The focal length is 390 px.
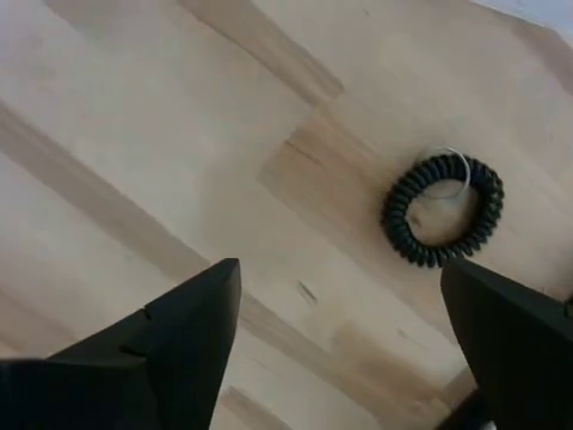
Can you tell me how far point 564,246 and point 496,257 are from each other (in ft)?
0.103

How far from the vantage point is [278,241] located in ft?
0.584

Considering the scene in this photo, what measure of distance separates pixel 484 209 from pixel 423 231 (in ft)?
0.091

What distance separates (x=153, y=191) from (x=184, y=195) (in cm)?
1.4

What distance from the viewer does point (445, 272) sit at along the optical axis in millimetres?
105

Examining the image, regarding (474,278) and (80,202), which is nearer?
(474,278)

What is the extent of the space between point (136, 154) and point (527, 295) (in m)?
0.157

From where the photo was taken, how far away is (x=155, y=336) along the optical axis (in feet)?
0.216

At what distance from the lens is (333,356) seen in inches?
7.37

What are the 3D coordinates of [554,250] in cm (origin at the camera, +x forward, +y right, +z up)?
(17.0, 12.3, -1.6)

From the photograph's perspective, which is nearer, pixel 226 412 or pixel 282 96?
pixel 282 96

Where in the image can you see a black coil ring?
(443,209)

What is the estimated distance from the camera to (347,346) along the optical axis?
18.6 cm

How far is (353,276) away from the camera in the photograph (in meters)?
0.179

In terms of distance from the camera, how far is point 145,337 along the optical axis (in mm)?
65

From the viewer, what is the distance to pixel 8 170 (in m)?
0.180

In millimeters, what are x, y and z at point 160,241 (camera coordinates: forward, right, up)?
(182, -57, -12)
